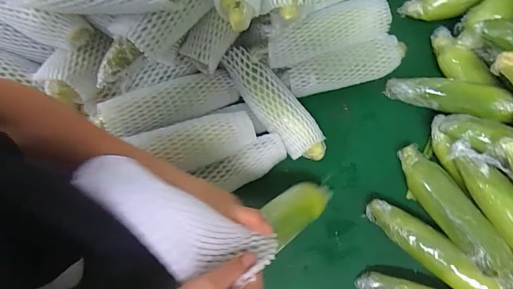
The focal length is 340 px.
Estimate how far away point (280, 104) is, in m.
0.526
